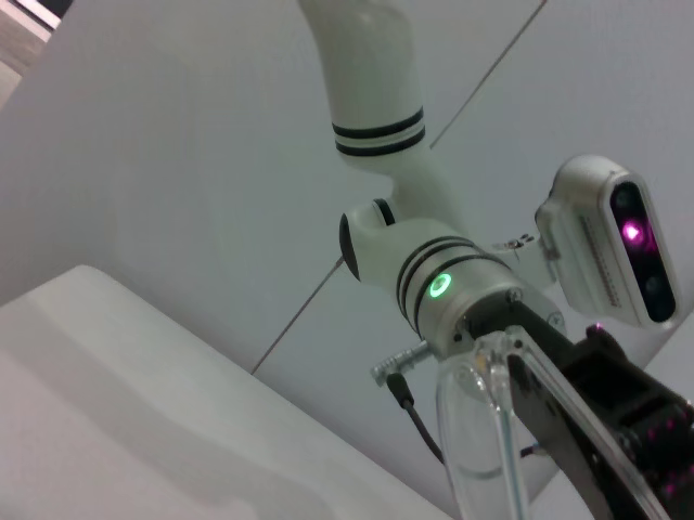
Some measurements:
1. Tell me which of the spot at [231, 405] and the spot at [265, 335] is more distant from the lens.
The spot at [265, 335], by depth.
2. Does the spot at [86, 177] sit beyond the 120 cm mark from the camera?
No.
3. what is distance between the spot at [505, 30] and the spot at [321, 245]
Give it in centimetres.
Approximately 30.6 cm.
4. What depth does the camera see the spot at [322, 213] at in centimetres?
The depth is 73.7 cm.
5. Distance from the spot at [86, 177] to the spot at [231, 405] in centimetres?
I'd say 29.8 cm.
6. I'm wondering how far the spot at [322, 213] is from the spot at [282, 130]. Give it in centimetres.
About 10.1 cm, straight-line.
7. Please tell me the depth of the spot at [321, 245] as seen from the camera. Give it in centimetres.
Close to 74.5 cm.
